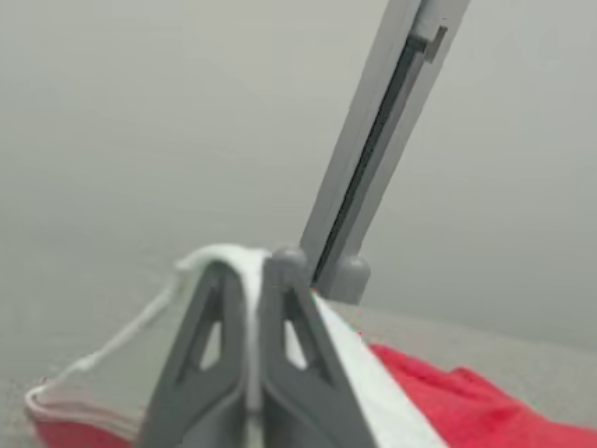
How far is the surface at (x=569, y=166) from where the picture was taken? The distance between the lens and the surface at (x=569, y=166) is 74.7cm.
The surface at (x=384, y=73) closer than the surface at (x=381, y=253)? Yes
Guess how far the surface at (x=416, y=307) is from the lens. The camera's distance to the surface at (x=416, y=307) comes out to 82.7cm.
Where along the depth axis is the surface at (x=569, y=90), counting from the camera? The depth of the surface at (x=569, y=90) is 70.1cm.
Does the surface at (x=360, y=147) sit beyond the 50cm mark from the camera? Yes
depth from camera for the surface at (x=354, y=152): The surface at (x=354, y=152) appears at a camera distance of 70.3cm.
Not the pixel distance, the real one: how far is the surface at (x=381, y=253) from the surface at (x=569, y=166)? Straight-line distance, the surface at (x=381, y=253) to the surface at (x=569, y=166): 22.2cm.
